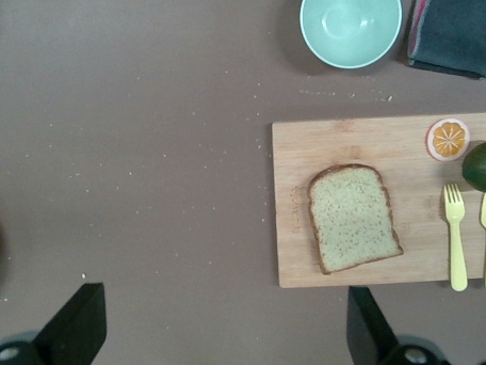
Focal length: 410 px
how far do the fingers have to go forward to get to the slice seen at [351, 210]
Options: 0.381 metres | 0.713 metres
0.381 metres
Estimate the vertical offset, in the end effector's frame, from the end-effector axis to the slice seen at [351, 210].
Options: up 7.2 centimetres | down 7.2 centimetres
down 7.2 centimetres
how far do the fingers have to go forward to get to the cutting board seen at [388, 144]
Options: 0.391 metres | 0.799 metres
0.391 metres
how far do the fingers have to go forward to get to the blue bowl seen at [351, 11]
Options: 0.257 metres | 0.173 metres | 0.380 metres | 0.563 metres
0.380 metres
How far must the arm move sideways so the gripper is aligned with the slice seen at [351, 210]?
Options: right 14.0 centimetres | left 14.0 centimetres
right 14.0 centimetres
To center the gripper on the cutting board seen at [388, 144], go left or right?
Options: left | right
right
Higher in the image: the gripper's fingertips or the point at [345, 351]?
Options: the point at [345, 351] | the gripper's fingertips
the gripper's fingertips
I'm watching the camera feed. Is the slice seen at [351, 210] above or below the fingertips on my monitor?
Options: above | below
above
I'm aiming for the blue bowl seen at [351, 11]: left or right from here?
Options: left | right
right
